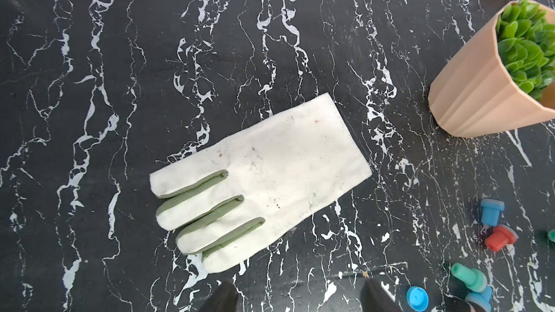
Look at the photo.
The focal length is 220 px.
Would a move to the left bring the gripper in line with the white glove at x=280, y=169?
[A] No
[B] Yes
[B]

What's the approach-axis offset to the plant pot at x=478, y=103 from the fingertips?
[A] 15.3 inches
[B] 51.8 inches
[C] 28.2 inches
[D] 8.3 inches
[D]

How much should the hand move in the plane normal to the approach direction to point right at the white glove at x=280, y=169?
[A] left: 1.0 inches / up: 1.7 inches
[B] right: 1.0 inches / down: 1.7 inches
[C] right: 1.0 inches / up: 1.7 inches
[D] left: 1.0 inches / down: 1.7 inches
[D]

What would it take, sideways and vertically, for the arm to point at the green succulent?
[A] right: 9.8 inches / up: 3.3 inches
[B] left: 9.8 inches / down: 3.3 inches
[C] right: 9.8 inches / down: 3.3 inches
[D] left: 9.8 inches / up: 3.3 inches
[A]

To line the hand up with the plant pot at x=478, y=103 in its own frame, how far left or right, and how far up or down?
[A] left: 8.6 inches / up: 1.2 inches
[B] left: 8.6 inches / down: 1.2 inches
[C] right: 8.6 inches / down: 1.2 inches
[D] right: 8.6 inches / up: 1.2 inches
[D]

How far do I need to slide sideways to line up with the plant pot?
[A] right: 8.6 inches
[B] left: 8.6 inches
[A]

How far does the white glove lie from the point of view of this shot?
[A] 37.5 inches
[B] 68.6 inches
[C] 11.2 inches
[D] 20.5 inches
[C]

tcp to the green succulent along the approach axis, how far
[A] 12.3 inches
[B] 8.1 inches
[B]

